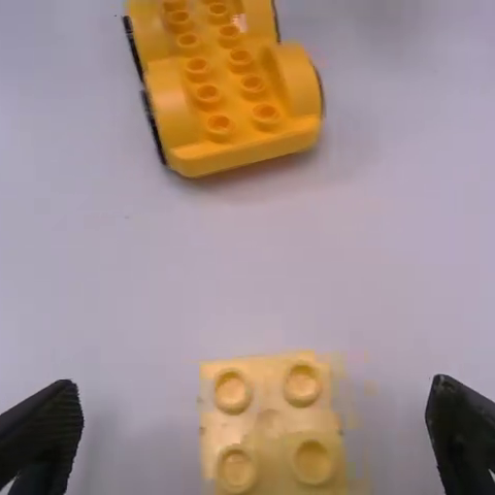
What is the four-studded block at [270, 422]'s position relative to the fingertips, in the tool frame (inches)? Format: JSON Use signs: + is right and up and forward.
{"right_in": 0.2, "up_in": 0.0, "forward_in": -0.2}
